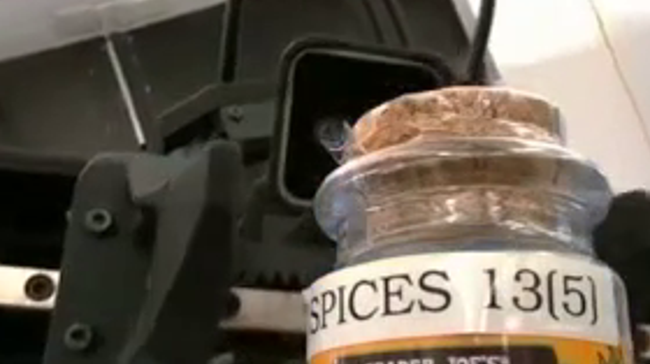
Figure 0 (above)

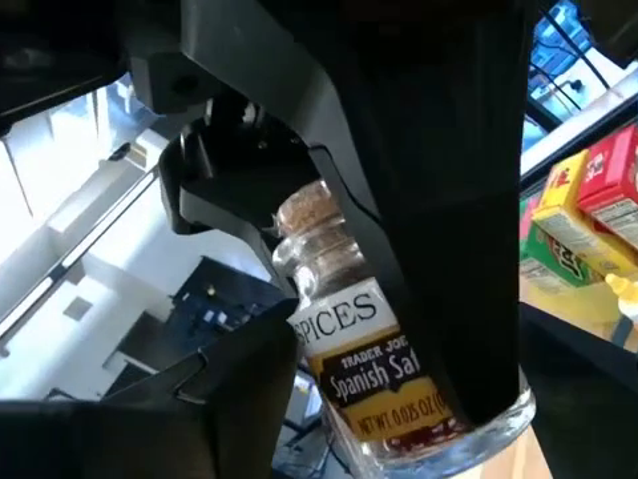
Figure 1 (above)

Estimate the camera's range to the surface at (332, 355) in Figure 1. 8 centimeters
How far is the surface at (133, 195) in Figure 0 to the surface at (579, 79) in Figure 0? 359 centimeters
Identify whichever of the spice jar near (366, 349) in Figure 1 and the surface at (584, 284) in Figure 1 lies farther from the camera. the surface at (584, 284) in Figure 1
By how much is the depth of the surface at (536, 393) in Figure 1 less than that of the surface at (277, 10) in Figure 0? 381 centimeters
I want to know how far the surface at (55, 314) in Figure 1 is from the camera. 376 centimeters
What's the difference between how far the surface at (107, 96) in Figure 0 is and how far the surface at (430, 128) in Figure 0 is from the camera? 368 centimeters
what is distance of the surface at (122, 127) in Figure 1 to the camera 398 centimeters
